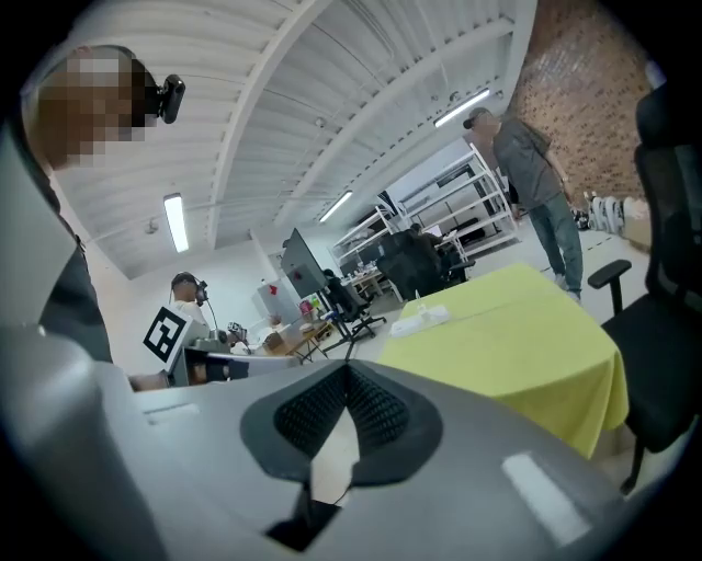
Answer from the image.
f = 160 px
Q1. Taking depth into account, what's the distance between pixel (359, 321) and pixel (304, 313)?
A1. Around 1.06 m.

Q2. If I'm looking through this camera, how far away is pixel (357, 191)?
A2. Around 4.10 m.

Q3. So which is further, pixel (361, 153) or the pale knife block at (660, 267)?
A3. I don't see a pale knife block.

